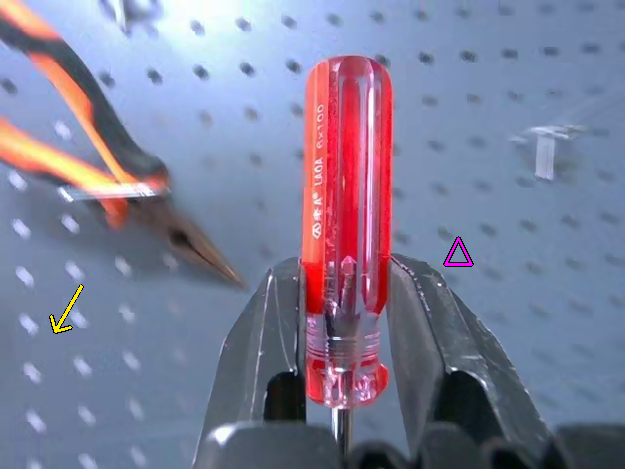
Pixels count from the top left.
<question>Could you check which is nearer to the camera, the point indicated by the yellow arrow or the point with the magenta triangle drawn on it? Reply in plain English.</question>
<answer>The point indicated by the yellow arrow, by the look of it.</answer>
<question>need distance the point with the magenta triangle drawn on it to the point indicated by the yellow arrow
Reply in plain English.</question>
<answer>Somewhere around 7.5 inches.</answer>
